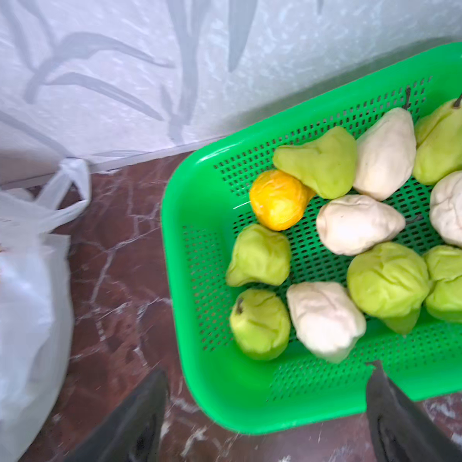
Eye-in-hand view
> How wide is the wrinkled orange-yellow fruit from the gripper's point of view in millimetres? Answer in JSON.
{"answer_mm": 67}
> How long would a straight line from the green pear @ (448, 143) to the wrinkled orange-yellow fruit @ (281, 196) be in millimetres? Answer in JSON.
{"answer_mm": 169}
